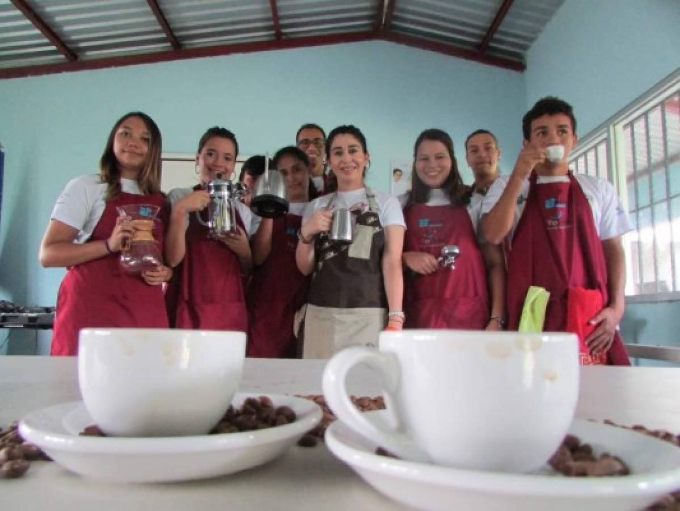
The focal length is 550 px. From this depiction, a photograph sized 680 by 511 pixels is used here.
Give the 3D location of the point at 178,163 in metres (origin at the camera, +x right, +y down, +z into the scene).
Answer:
(-1.19, -0.68, 4.05)

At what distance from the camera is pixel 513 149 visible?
4172 mm

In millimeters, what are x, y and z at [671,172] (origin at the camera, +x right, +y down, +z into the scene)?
(1606, -402, 2656)

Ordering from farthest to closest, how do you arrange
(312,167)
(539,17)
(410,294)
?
(539,17) > (312,167) > (410,294)

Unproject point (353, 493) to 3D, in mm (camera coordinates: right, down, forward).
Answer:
(7, 136, 313)

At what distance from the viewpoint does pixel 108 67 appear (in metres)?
4.21

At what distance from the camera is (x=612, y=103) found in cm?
309

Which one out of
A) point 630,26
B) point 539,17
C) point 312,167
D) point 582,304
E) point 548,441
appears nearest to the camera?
point 548,441

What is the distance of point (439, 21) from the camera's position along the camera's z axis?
13.7ft

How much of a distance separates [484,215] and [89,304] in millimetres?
1098

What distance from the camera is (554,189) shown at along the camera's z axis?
4.92ft

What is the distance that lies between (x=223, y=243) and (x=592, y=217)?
3.37 ft

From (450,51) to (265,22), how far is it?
145cm

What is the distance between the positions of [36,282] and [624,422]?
4.18 m

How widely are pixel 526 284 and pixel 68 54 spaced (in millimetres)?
3966

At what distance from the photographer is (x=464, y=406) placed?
0.30 metres

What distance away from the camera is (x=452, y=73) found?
4.33m

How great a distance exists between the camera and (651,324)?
267 cm

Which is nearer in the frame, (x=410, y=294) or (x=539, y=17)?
(x=410, y=294)

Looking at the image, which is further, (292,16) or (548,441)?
(292,16)

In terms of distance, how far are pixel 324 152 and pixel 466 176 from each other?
2.09 m

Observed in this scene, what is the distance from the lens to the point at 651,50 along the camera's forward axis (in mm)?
2721

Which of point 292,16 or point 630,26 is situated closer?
point 630,26
